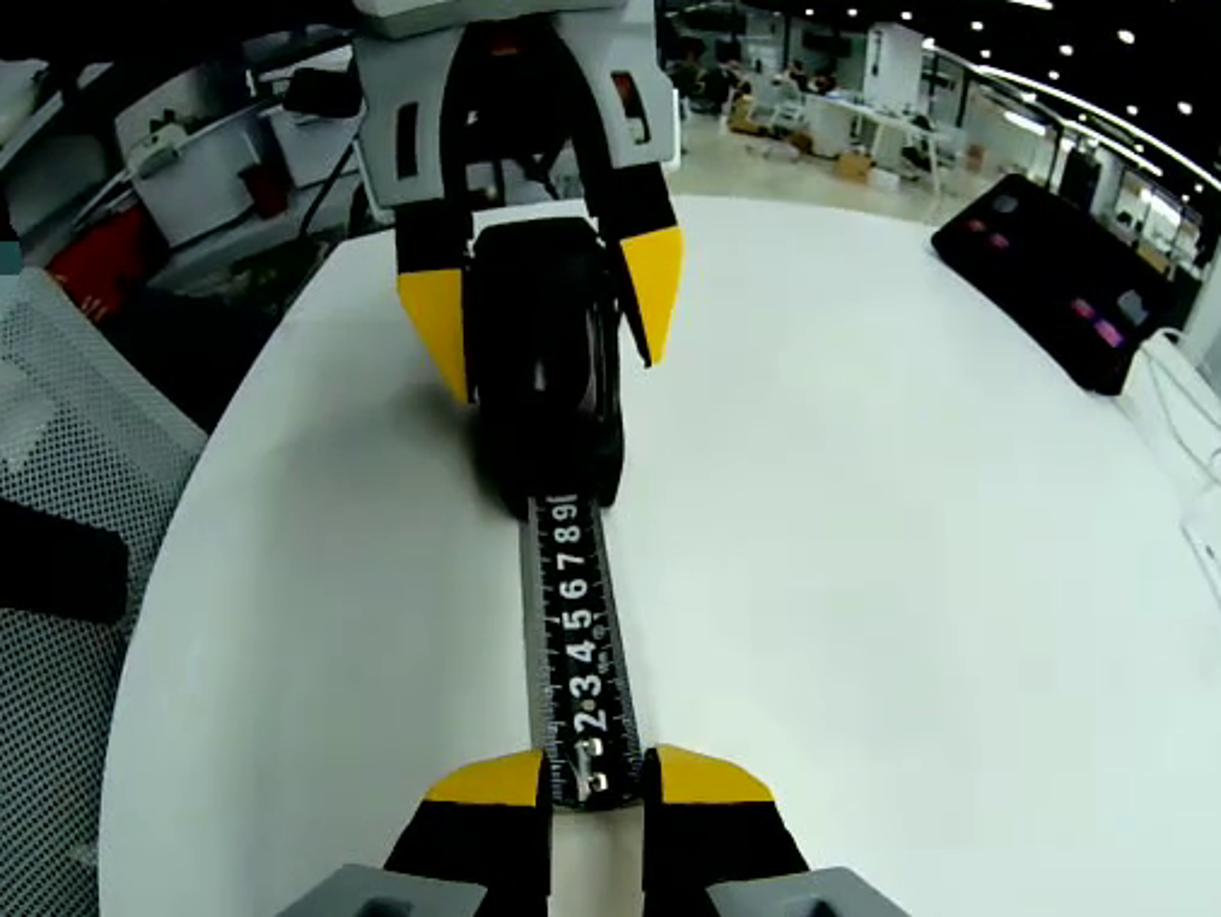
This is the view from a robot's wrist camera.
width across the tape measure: 2.5 cm.
